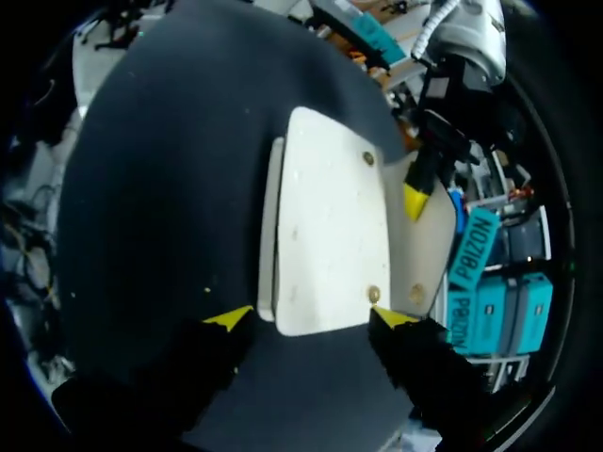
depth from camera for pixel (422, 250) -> 18.4 centimetres
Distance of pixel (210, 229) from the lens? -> 15.3 centimetres
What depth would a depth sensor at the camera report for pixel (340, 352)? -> 23.1 centimetres
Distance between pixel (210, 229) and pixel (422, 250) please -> 20.3 centimetres
